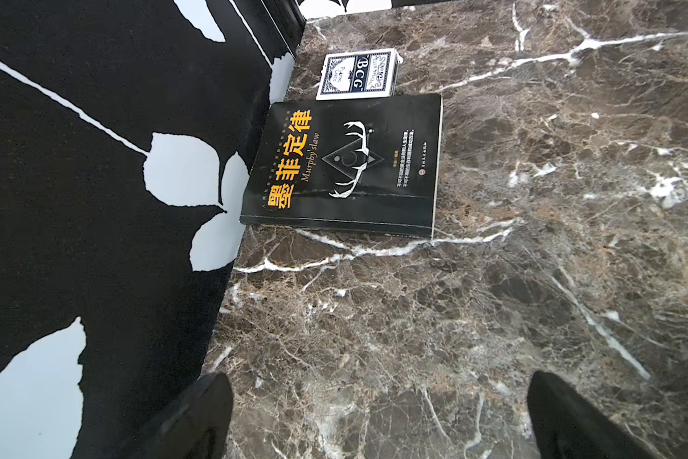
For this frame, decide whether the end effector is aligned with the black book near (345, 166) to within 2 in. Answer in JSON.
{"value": true}
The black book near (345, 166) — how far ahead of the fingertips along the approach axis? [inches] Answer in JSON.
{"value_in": 9.8}
